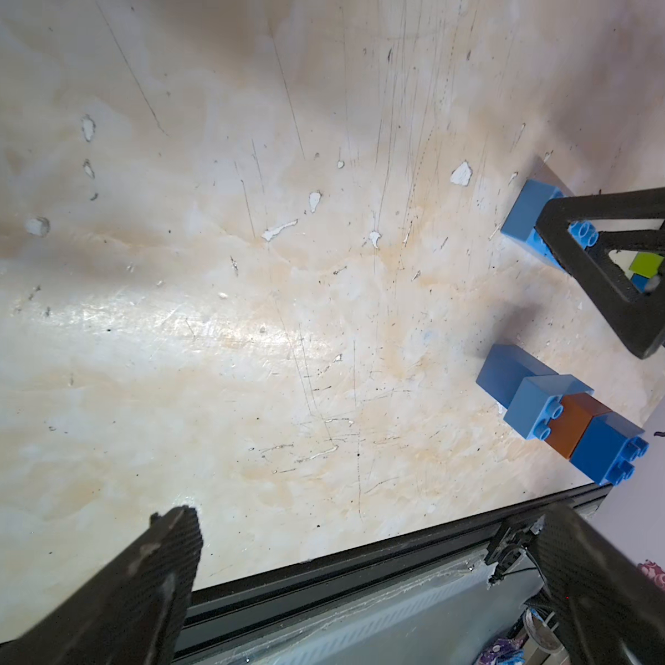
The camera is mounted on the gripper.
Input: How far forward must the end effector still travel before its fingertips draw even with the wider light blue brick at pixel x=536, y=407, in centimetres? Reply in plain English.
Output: The gripper's remaining advance to be level with the wider light blue brick at pixel x=536, y=407 is 11.8 centimetres.
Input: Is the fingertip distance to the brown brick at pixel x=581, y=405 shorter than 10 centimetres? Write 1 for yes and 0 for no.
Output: 0
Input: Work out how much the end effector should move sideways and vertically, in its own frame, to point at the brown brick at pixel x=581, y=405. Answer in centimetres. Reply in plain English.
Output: To line the gripper up with the brown brick at pixel x=581, y=405 in its own frame, it should move 13.2 centimetres right and 5.8 centimetres down.
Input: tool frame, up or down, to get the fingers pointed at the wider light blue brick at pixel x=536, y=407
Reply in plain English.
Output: To aim directly at the wider light blue brick at pixel x=536, y=407, the end effector must shift, in its own frame, down.
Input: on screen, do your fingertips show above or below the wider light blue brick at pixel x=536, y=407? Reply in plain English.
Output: The fingertips appear below the wider light blue brick at pixel x=536, y=407 in the image.
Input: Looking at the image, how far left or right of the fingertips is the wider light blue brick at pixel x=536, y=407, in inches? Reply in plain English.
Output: The off-center distance of the wider light blue brick at pixel x=536, y=407 from the gripper centerline is 4.1 inches right.
